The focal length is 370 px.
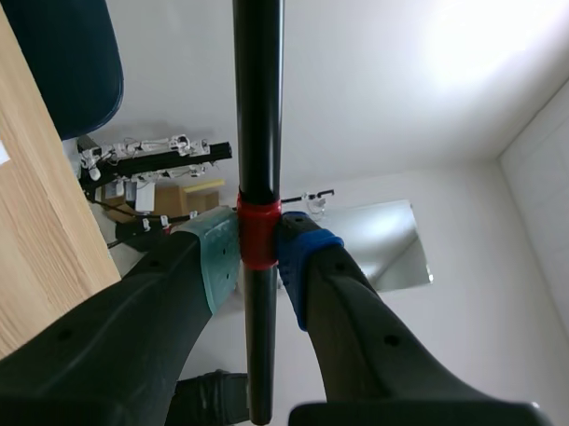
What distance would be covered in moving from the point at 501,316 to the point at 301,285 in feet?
8.818

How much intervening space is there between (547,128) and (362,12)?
1.416 metres

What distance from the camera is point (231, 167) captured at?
7.481 feet

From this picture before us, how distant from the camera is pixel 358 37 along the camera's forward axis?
57.98 inches

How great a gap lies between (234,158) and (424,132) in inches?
45.63

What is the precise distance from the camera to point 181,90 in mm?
1622

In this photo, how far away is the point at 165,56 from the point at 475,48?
1.328 meters

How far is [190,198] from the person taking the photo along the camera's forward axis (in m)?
2.519

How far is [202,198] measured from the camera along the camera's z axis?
2.547 meters

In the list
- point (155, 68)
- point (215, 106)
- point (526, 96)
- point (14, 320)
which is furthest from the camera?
point (526, 96)

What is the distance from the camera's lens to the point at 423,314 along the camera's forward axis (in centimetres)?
236.3

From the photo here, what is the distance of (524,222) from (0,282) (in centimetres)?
281.6

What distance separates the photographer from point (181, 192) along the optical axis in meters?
2.340

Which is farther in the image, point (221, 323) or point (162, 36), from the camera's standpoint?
point (221, 323)

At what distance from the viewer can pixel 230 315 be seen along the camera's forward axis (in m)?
2.503

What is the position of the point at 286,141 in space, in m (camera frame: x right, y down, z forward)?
(0.013, -0.413, 2.102)

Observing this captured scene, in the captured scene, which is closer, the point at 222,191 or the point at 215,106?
the point at 215,106

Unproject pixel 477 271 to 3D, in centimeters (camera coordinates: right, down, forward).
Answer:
(128.7, 39.4, 239.8)

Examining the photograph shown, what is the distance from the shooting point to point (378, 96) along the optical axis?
1827 millimetres

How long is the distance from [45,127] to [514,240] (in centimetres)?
272.8

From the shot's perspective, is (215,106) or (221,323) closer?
(215,106)

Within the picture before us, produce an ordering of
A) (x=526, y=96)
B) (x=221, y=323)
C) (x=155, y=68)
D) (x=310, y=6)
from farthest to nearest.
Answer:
(x=221, y=323), (x=526, y=96), (x=155, y=68), (x=310, y=6)

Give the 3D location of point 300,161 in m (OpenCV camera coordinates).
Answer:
(0.104, -0.328, 2.342)
